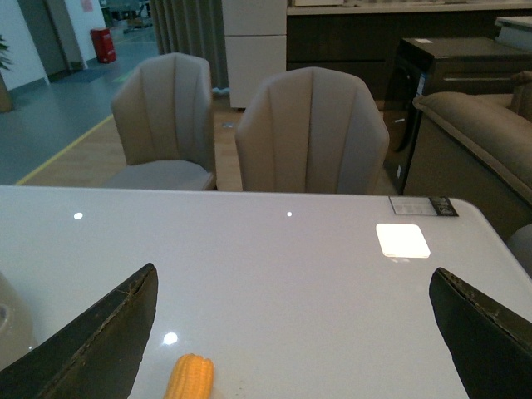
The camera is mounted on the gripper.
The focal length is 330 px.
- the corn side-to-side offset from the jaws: 3.7 inches to the left
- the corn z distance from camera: 14.6 inches
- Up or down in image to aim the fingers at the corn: down
